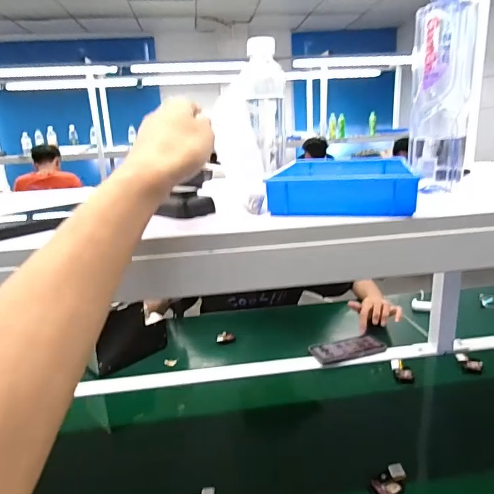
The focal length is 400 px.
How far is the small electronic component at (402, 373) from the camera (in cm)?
82.1
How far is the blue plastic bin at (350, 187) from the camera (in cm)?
46.8
